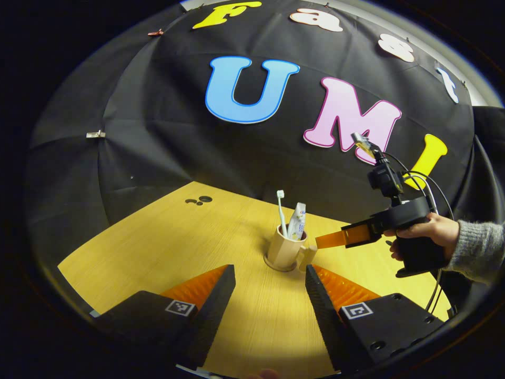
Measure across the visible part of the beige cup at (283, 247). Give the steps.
True size ≈ 7.4 cm
Endpoints: (270, 242), (298, 253)
Size in the image = √((298 - 270)² + (253 - 242)²) = 30 px
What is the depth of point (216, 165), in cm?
67.9
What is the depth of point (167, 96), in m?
0.496
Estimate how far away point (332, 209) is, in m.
0.731
